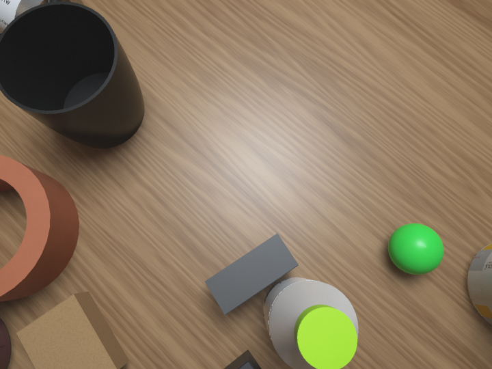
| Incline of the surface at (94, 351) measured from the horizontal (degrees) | 0 |
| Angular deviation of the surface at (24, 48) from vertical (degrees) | 0 |
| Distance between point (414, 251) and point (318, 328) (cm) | 13 |
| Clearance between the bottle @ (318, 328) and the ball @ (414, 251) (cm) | 6 |
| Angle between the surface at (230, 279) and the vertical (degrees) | 90 |
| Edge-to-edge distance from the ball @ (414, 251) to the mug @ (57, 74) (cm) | 23 |
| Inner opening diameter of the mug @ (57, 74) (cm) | 8 |
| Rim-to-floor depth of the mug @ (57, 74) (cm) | 8 |
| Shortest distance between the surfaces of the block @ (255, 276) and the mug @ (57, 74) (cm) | 14 |
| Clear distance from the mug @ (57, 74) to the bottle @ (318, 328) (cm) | 17 |
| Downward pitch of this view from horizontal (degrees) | 78 |
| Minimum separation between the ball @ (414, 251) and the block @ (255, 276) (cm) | 8 |
